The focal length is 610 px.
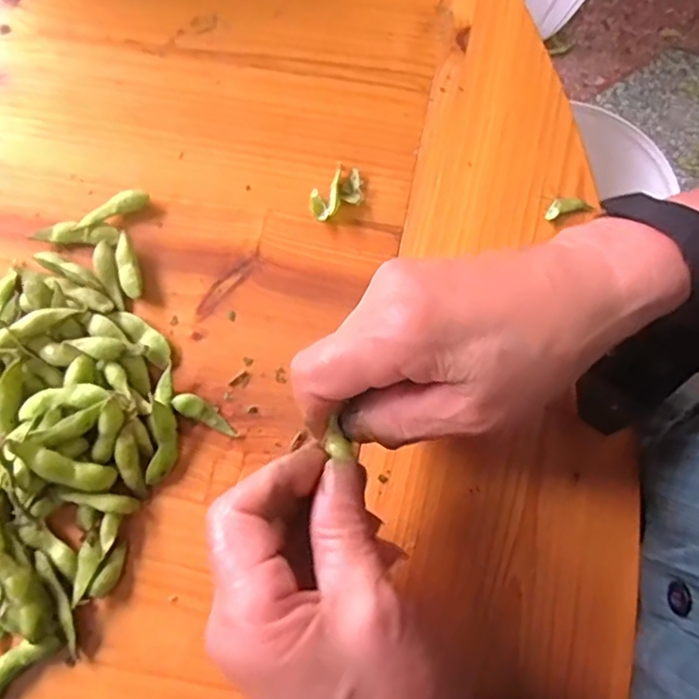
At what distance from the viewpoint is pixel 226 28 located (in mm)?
346

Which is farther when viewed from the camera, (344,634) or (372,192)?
(372,192)

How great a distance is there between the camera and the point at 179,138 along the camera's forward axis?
0.33 metres

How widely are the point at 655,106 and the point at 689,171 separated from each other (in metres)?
0.16

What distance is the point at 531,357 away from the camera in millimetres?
213

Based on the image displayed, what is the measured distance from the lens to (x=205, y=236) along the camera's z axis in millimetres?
322

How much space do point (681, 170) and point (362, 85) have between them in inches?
40.16

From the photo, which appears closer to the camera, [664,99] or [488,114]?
[488,114]

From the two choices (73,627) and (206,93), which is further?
(206,93)

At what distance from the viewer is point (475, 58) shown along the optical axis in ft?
1.11

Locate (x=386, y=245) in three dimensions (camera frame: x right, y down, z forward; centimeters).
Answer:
(2.0, -5.5, 32.0)

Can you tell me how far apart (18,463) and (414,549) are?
184mm

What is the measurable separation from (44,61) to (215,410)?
231 millimetres

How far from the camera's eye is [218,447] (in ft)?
0.99

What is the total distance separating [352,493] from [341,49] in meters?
0.25

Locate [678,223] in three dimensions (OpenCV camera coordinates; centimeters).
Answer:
(13.0, -5.0, 23.7)

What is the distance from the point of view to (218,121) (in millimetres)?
335

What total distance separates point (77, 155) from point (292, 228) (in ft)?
0.42

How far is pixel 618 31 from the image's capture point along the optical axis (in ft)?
3.95

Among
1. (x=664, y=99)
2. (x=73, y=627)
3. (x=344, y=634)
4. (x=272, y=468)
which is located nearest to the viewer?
(x=344, y=634)

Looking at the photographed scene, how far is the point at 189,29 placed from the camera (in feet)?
1.14

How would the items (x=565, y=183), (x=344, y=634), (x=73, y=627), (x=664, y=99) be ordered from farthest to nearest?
(x=664, y=99) → (x=565, y=183) → (x=73, y=627) → (x=344, y=634)

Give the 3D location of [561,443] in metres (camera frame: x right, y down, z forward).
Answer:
(0.105, 0.046, 0.303)
